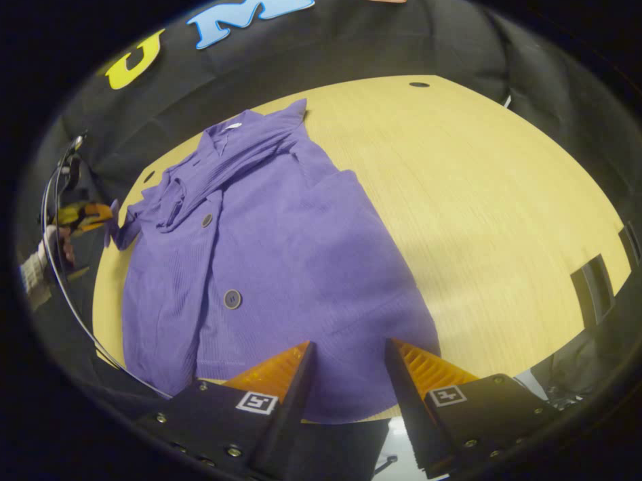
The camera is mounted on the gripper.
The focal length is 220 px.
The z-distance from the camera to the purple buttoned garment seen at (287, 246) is 20 cm.
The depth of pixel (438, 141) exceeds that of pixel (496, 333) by 12 cm.
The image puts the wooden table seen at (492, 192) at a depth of 17 cm.
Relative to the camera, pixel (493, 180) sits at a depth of 18 cm.
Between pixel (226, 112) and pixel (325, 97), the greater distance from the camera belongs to pixel (226, 112).
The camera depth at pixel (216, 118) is 54 cm.
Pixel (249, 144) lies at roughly 28 cm from the camera.
